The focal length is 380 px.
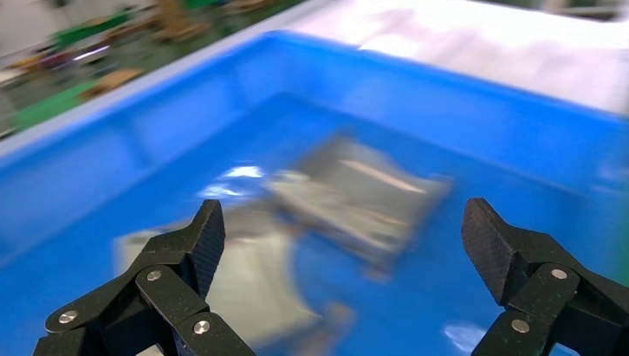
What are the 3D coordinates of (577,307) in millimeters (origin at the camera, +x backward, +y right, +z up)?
(-96, 68, -34)

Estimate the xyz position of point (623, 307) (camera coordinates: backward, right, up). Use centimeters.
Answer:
(-9.1, 7.6, -3.2)

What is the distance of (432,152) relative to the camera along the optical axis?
34.9 cm

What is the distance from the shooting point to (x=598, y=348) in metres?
0.096

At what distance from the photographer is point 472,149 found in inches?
13.20

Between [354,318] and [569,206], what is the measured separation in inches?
7.44

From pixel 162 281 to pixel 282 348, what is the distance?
5.60 inches

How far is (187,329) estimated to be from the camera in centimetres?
8.5

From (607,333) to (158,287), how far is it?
0.116m

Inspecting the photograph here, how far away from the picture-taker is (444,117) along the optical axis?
0.340 m

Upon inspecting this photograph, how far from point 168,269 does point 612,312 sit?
11.8 centimetres

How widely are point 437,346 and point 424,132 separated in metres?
0.206

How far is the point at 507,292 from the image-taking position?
0.396ft

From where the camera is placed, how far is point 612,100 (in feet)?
1.223

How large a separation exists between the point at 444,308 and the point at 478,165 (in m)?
0.149

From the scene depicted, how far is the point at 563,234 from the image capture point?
0.874 ft

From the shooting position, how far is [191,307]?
0.093 meters

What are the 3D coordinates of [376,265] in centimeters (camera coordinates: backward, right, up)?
(-26.0, 4.3, -6.1)
